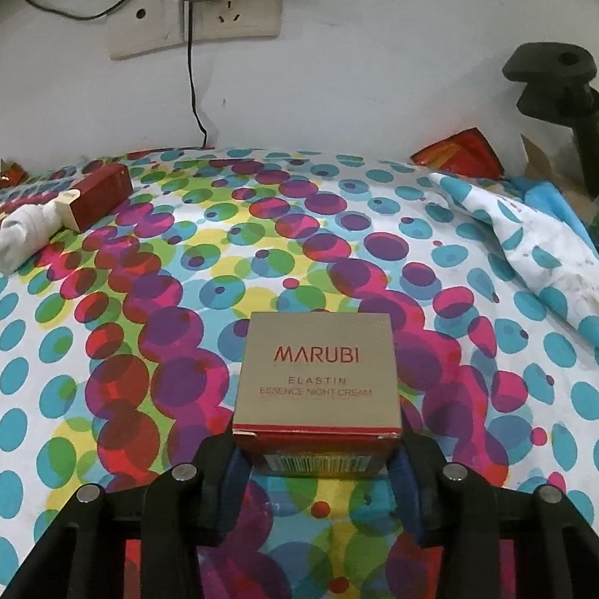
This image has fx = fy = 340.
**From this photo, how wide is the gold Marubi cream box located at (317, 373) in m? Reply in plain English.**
Around 0.045 m, I'd say.

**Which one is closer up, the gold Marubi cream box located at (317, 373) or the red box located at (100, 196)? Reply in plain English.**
The gold Marubi cream box is nearer the lens.

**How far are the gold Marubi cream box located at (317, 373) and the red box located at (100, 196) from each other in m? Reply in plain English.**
That's roughly 0.219 m.

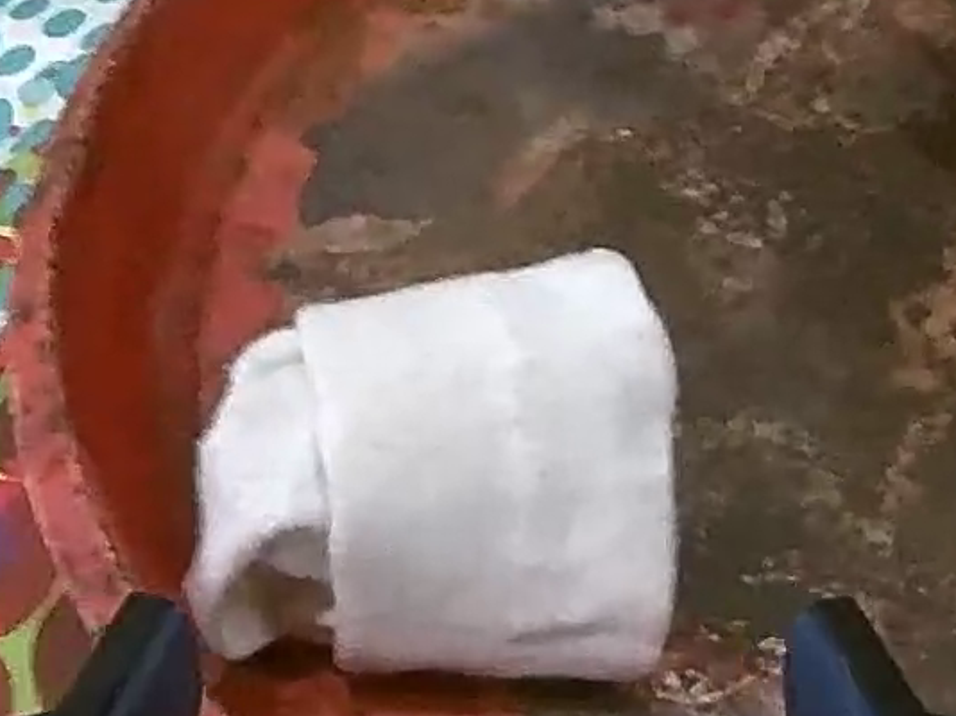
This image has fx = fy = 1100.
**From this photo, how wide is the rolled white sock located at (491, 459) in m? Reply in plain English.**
Around 0.064 m, I'd say.

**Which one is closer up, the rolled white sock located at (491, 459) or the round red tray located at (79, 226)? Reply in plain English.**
The rolled white sock is nearer the lens.

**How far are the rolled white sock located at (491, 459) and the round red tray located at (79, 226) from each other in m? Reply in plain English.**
That's roughly 0.098 m.

